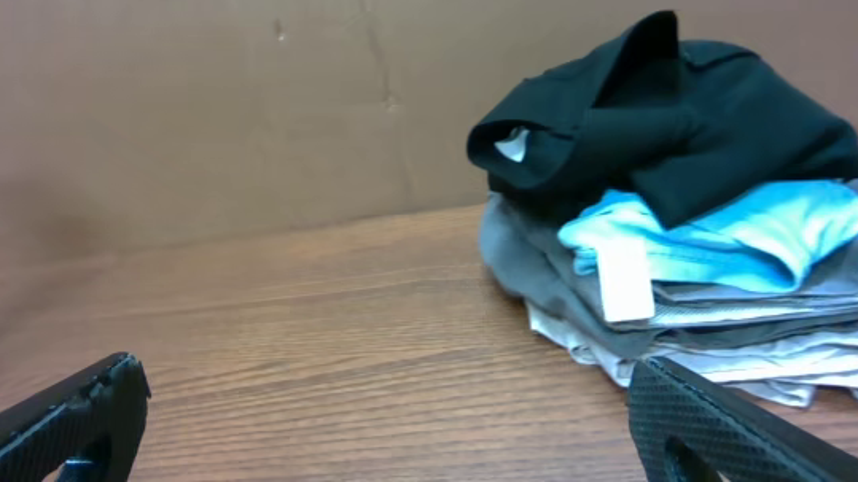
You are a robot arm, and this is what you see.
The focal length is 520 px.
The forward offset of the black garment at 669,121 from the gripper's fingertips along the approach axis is 245 millimeters.
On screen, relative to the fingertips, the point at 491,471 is lower.
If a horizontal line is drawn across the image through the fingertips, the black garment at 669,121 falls above it.
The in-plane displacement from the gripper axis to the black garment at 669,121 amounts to 178 millimeters right and 23 millimeters down.
